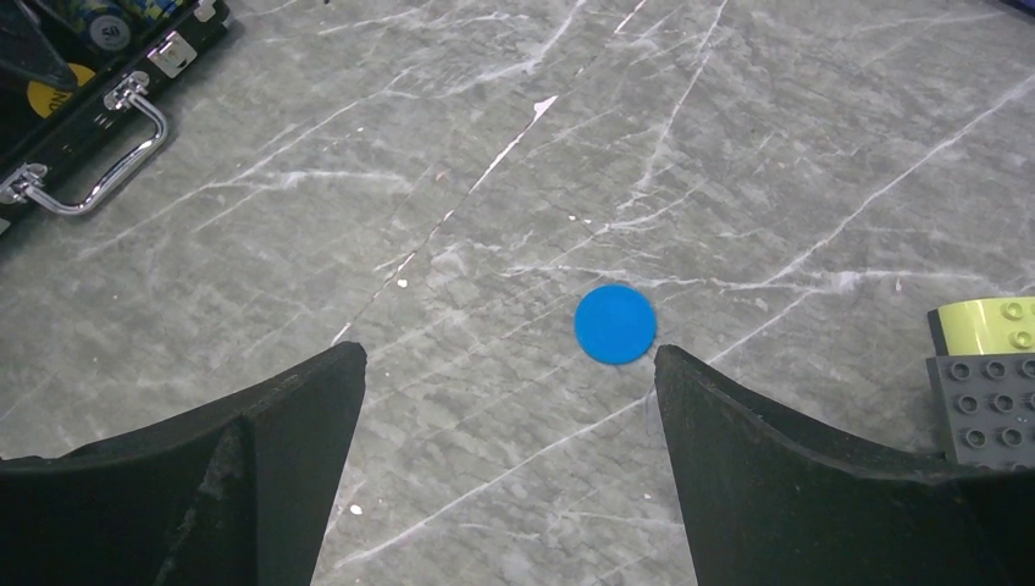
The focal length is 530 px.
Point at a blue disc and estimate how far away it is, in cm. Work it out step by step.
Location: (615, 324)
Edge pixels: (574, 324), (656, 324)
Size in pixels = 656 − 574 = 82 px
True size ≈ 5.0 cm
Distance = focal length × true size / size in pixels = 530 × 5.0 / 82 = 32.3 cm
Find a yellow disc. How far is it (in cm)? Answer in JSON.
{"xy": [48, 98], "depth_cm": 39.9}
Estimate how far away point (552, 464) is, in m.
0.313
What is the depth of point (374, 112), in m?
0.397
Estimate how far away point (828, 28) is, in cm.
38.4
